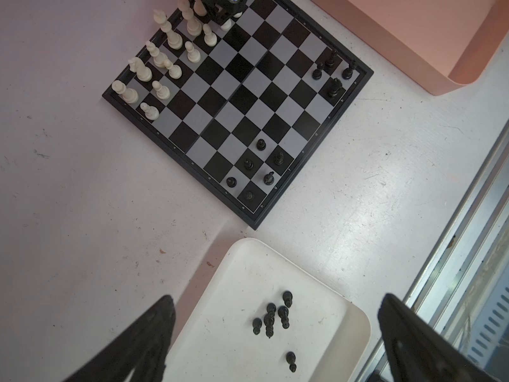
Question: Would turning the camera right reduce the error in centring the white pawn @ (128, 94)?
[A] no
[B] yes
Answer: [A]

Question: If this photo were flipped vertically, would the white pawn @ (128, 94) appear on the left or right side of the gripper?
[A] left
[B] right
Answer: [A]

